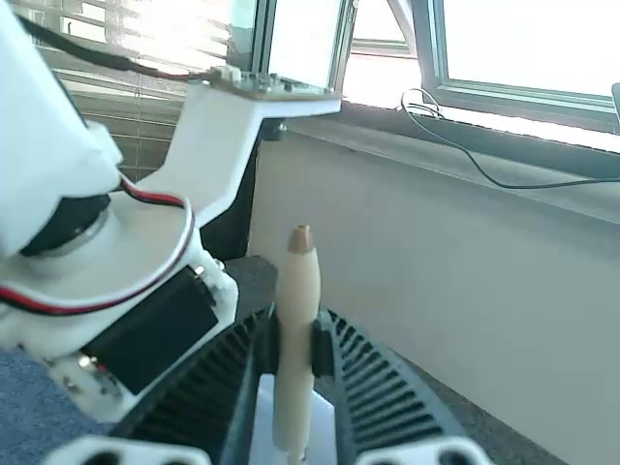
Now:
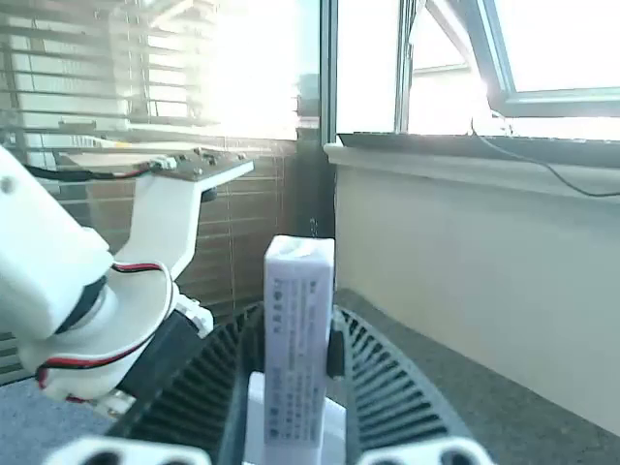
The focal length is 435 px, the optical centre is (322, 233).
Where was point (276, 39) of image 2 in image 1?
out of view
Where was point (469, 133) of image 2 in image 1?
[398, 108]
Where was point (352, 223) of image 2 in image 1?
[272, 187]
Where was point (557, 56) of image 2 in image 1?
[490, 50]
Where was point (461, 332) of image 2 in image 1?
[366, 306]
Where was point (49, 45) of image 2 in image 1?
out of view
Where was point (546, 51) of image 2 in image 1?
[481, 43]
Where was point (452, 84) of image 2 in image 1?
[390, 62]
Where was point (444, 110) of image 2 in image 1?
[378, 87]
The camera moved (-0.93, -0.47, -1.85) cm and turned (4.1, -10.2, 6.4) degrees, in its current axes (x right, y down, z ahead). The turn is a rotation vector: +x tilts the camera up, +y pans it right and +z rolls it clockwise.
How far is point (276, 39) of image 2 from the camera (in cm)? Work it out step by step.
In image 1: out of view, so can't triangulate
Depth ≈ 62.1 cm
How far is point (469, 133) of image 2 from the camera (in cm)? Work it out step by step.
In image 1: (398, 108)
Lens distortion: small
With the camera's turn undone = (398, 108) rotated by (-4.1, 10.2, -6.4) degrees = (465, 124)
Disparity in y = 124 - 133 = -9 px, too small to triangulate
Depth ≈ 47.4 cm
